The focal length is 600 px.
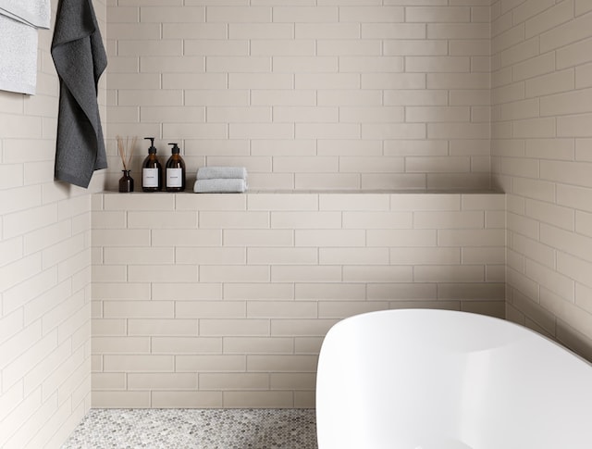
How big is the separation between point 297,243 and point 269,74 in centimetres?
97

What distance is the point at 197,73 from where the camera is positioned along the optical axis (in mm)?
3373

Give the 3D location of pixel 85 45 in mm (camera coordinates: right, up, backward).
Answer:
(-975, 827, -2777)

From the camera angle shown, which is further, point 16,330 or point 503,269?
point 503,269

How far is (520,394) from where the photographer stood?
7.69ft

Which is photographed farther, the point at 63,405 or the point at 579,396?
the point at 63,405

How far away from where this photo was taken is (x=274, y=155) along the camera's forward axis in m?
3.40

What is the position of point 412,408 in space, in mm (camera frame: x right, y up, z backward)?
(510, -809, -2633)

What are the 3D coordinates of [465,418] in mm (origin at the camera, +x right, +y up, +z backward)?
(722, -826, -2549)

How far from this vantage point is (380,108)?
3.39 m

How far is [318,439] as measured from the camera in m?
1.88

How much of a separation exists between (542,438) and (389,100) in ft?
6.40

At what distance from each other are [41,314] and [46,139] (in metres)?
0.76

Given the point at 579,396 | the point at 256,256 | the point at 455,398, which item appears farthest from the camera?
the point at 256,256

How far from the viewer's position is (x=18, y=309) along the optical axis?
236cm

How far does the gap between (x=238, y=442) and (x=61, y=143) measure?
64.3 inches

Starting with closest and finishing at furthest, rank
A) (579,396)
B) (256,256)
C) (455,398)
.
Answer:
1. (579,396)
2. (455,398)
3. (256,256)

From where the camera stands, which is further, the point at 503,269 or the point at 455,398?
the point at 503,269

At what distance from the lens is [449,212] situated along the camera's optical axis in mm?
3215

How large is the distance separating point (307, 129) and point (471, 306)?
4.38 ft

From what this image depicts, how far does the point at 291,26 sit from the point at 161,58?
755 millimetres

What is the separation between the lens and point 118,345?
3.24 metres

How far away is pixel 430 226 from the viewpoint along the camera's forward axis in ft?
10.6
